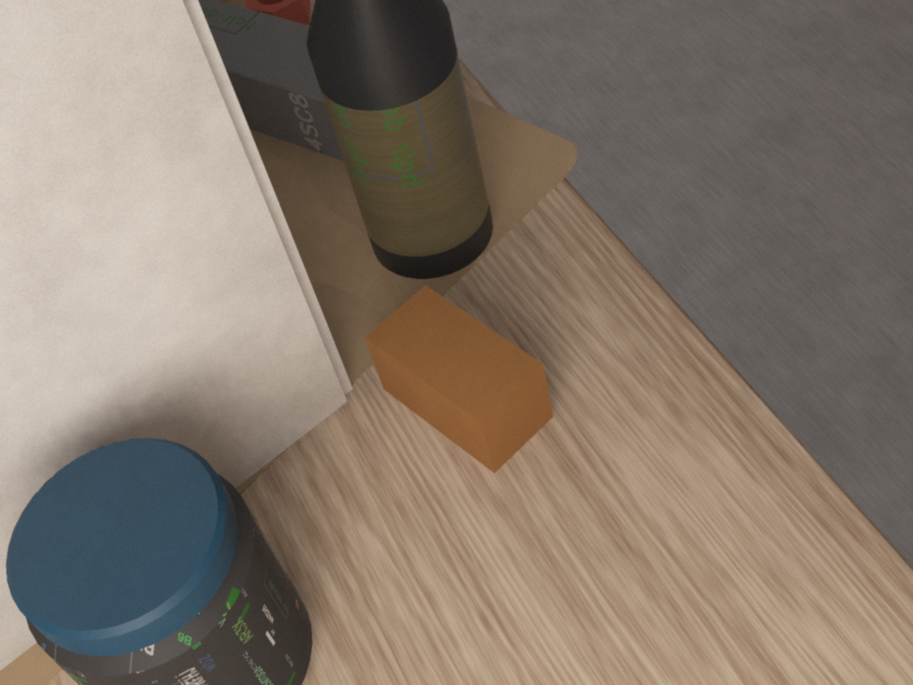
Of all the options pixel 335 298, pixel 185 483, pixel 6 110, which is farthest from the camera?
pixel 335 298

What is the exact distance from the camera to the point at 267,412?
0.470 meters

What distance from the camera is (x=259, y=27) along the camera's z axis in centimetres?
60.8

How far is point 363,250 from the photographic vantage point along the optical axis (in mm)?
553

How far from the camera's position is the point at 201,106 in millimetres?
371

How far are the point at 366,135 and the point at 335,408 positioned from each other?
0.370 feet

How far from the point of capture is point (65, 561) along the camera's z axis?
1.178 ft

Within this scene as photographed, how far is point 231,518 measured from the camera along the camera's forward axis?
14.45 inches

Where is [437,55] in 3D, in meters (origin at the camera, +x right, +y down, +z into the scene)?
(-0.007, -0.108, 0.454)

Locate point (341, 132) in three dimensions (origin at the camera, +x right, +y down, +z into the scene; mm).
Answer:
(-46, -84, 482)

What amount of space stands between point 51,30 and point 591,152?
117.0 cm

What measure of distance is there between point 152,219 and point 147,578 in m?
0.112

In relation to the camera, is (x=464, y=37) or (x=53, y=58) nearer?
(x=53, y=58)

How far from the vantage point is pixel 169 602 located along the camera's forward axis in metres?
0.345

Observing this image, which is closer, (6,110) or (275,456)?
(6,110)

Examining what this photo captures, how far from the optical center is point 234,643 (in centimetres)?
37.2

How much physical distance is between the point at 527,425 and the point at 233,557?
143mm
